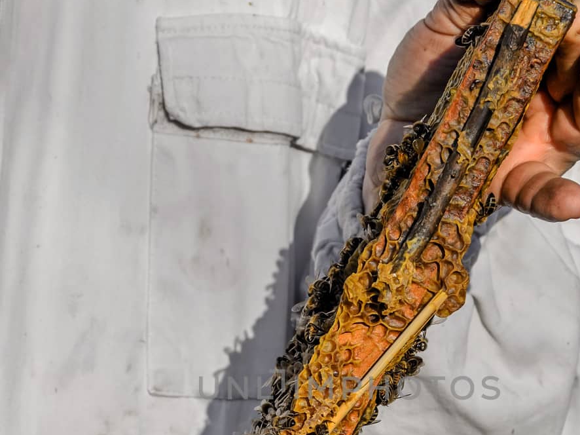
Input: How long is the chest pocket in actual size (metres)? Roughly is fine. Number only.
Output: 0.20
Input: Tell me the distance from the viewpoint to the chest pocket. Measure in metres. Roughly is fine. Number only.
Output: 0.71
Input: Give an estimate of the distance between the pocket flap at pixel (262, 78) and the wooden skewer stick at pixel (334, 421). Measure in metres. Roughly is fine. Number only.
Output: 0.21
